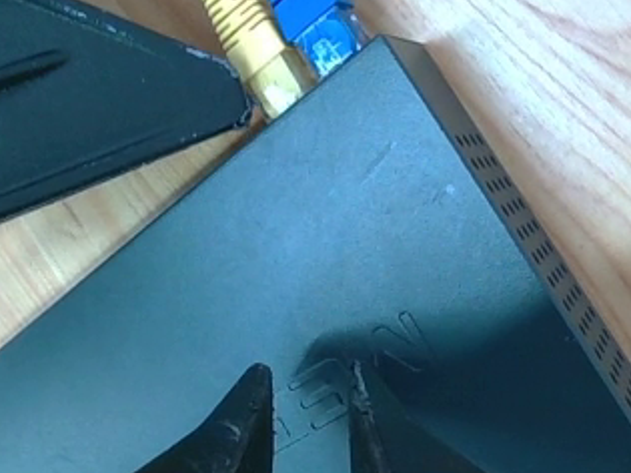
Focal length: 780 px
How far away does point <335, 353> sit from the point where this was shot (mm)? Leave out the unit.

150

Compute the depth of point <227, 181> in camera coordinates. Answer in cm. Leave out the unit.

15.5

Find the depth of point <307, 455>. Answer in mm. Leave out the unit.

156

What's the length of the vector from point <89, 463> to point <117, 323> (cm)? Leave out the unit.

3.8

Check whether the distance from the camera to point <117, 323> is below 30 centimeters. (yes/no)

yes

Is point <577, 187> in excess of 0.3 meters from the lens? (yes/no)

no

